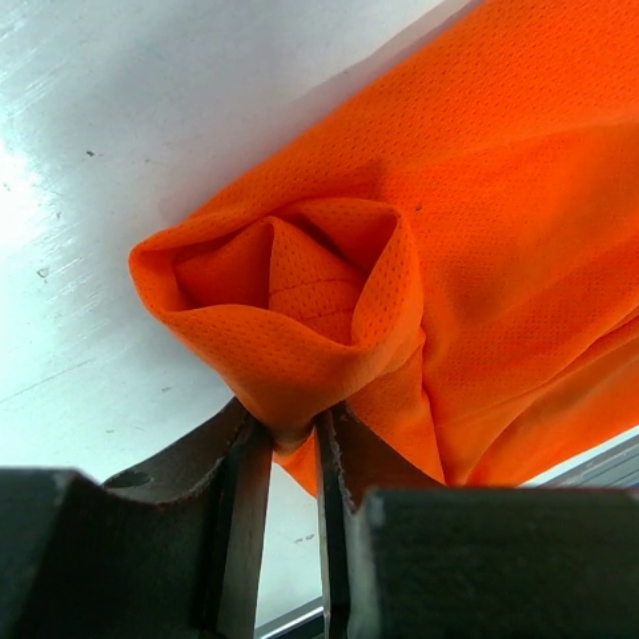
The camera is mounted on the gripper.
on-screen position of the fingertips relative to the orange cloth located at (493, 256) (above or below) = below
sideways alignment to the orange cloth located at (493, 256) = 5.3 cm to the right
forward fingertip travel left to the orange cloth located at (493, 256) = 2.0 cm
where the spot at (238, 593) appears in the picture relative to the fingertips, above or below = below
